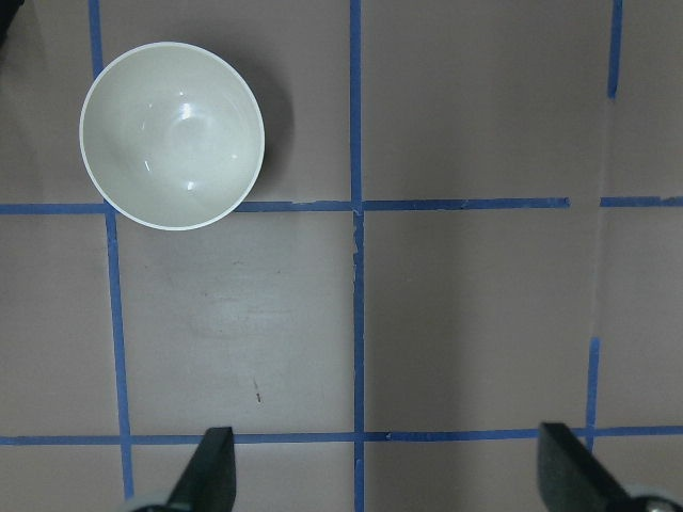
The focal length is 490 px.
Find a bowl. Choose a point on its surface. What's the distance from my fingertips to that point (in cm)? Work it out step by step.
Where the fingertips would meet: pixel (382, 435), depth ≈ 16.0 cm
Bowl: pixel (172, 136), depth ≈ 47.1 cm
Forward = object depth - fingertip depth = 47.1 - 16.0 = 31.1 cm
Right of the fingertips ≈ -17.6 cm
Down from the fingertips ≈ -17.4 cm
Straight-line distance = sqrt(forward^2 + right^2 + down^2) = sqrt(31.1^2 + (-17.6)^2 + (-17.4)^2) = 39.7 cm
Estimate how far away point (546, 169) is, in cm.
47.8
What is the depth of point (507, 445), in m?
0.518
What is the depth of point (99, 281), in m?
0.491
